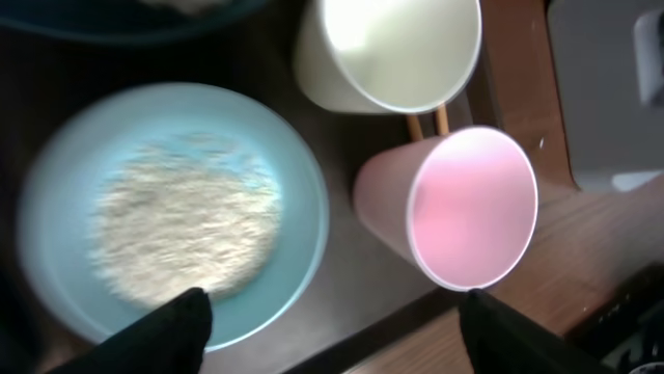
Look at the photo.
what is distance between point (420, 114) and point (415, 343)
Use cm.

Looks like 17.0 cm.

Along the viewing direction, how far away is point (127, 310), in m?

0.157 m.

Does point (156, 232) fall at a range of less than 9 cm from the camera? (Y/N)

N

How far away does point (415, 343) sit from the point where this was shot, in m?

Around 0.253 m.

